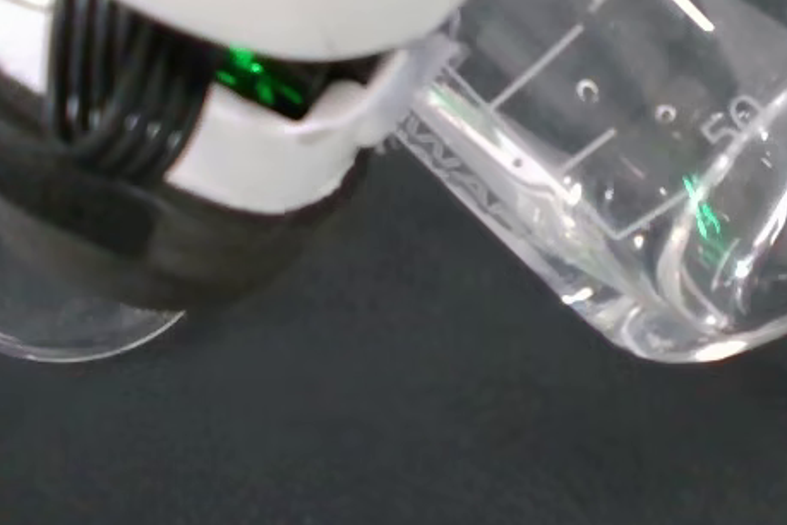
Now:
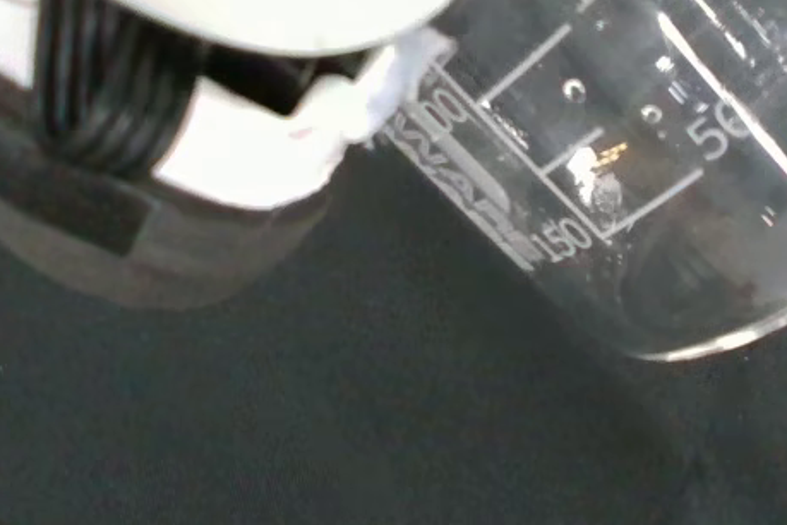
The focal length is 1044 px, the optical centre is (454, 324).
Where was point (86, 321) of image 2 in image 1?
[253, 461]
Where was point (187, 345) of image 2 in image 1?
[357, 464]
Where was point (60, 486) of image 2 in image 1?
out of view
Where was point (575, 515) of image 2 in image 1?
out of view
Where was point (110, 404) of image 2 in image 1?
out of view
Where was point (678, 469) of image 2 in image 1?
out of view
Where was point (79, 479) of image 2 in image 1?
out of view
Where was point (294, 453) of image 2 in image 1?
out of view
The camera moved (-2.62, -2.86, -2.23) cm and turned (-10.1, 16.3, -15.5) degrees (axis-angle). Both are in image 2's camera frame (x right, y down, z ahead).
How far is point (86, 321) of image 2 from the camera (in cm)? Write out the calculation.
In image 1: (253, 461)
Lens distortion: small
Without the rotation = (253, 461) rotated by (10.1, -16.3, 15.5) degrees = (-86, 174)
Parallax in x = -86 - 86 = -172 px
Pixels from centre = -86 - 454 = -540 px
Depth = (focal length × move right - pixels from centre × move ahead) / parallax = (1044 × (-2.62) - (-540) × (-2.23)) / (-172) = (-2735.28 - 1204.2) / (-172) = -3939.48 / (-172) = 22.9 cm
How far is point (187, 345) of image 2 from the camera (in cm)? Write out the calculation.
In image 1: (357, 464)
Lens distortion: small
Without the rotation = (357, 464) rotated by (10.1, -16.3, 15.5) degrees = (33, 208)
Parallax in x = 33 - 187 = -154 px
Pixels from centre = 33 - 454 = -421 px
Depth = (focal length × move right - pixels from centre × move ahead) / parallax = (1044 × (-2.62) - (-421) × (-2.23)) / (-154) = (-2735.28 - 938.83) / (-154) = -3674.11 / (-154) = 23.9 cm
